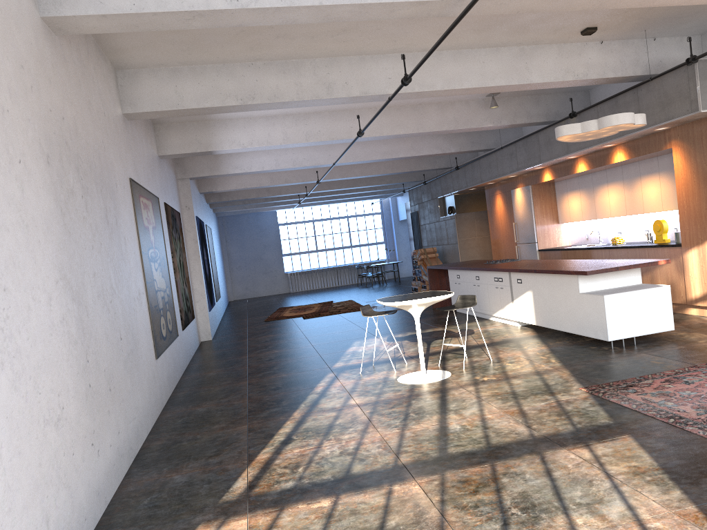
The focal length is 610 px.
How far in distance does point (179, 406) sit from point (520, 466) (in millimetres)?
4483

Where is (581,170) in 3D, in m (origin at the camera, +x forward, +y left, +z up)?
(11.16, -3.69, 1.98)

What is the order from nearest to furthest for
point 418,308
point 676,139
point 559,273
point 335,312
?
point 418,308 → point 559,273 → point 676,139 → point 335,312

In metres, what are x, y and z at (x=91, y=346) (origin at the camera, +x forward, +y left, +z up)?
(4.45, 2.10, -0.50)

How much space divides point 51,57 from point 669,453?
5.10 meters

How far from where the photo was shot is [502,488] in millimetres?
3766

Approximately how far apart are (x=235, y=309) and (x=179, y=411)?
1409cm

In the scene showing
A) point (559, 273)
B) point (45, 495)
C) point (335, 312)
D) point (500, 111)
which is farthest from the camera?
point (335, 312)

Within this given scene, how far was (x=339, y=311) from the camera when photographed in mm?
15569

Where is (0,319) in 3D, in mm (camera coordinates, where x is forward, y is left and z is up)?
(2928, 1816, -196)

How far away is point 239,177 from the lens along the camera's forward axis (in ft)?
52.0

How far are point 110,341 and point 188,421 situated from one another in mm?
1693

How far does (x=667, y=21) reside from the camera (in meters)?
7.85

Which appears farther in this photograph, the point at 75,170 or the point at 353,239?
the point at 353,239

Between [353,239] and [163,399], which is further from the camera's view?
[353,239]

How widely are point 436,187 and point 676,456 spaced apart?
14.4 m

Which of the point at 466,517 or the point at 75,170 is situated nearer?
the point at 466,517

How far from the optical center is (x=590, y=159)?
35.5 feet

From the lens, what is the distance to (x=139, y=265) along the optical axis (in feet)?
22.5

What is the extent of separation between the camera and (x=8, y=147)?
334 centimetres

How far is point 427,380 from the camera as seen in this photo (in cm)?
685

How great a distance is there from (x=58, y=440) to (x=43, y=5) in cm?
300

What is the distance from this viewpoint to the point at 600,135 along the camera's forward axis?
26.7 feet
